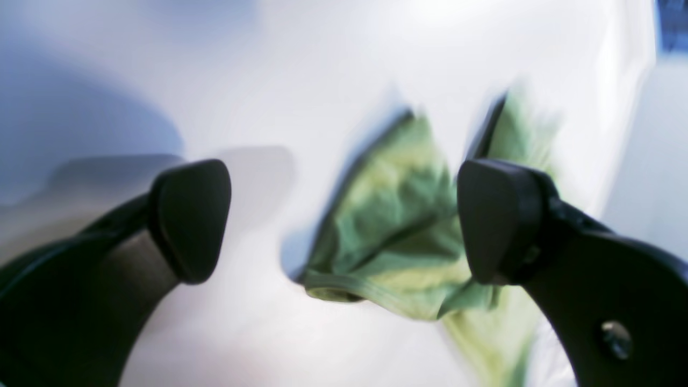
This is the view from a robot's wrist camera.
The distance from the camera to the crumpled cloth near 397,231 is 8.6in.
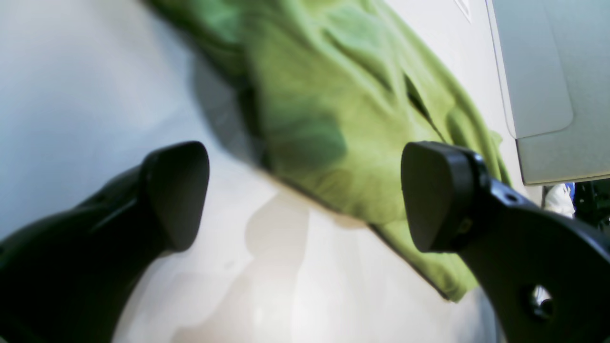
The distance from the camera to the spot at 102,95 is 3.8in.
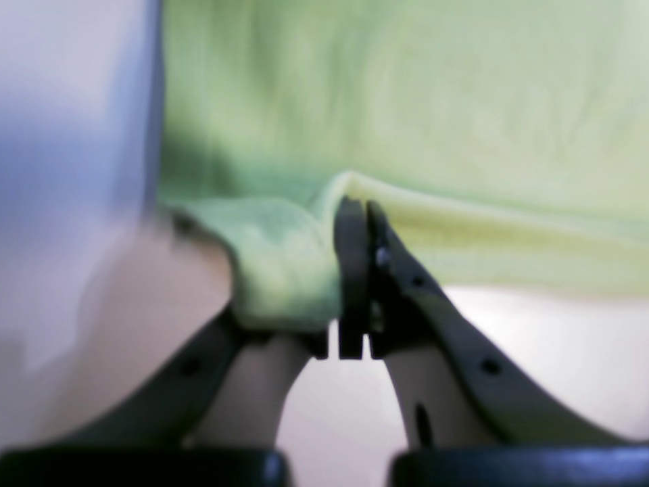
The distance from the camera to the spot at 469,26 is 7.6in.
